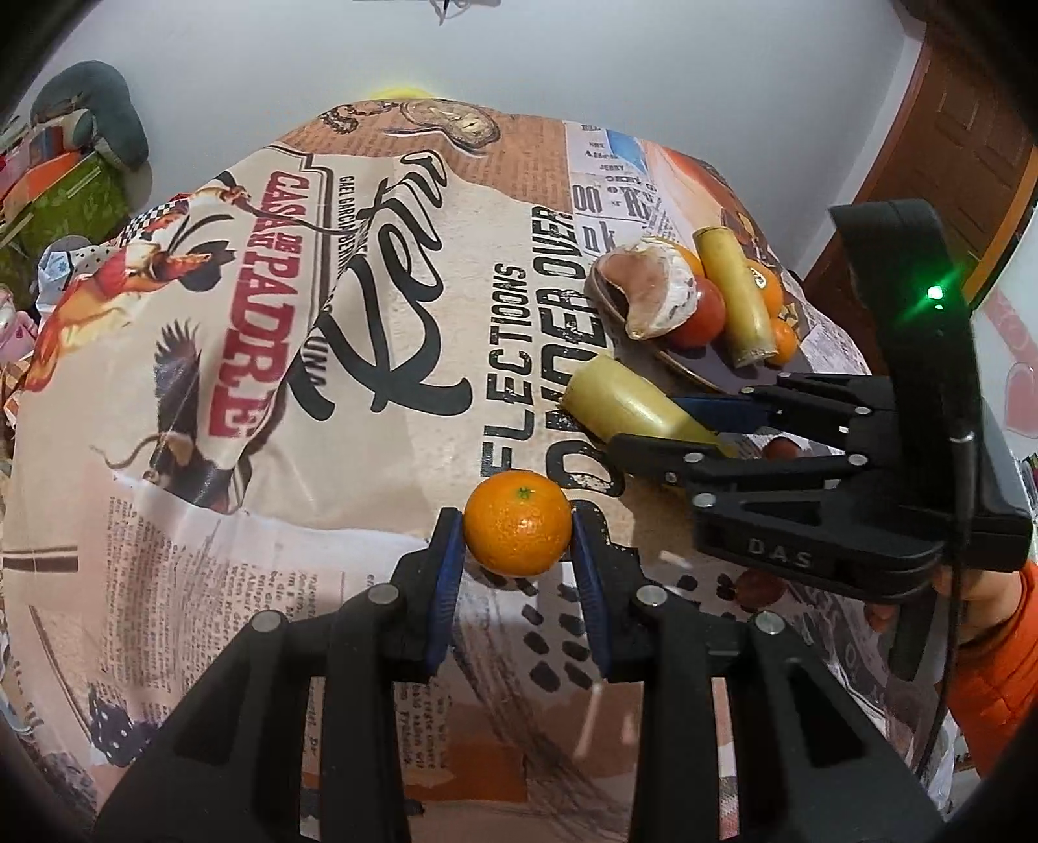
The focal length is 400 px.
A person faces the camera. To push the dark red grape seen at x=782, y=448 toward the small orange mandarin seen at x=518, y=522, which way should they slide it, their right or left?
Right.
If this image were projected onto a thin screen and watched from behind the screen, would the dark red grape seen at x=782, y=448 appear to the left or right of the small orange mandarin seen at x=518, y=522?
Left.
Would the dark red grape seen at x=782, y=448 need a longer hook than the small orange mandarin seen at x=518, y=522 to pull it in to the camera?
Yes.
